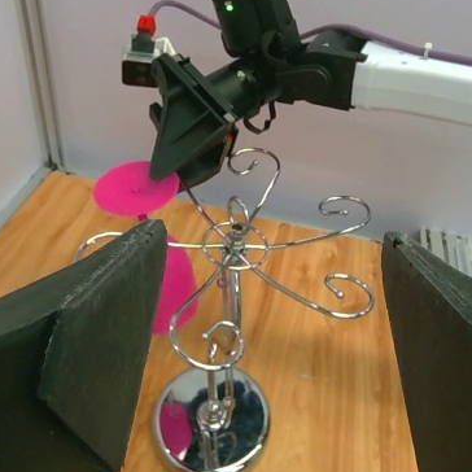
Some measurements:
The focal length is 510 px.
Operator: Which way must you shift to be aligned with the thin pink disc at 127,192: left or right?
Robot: Left.
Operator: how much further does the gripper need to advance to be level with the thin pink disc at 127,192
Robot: Approx. 19.0 cm.
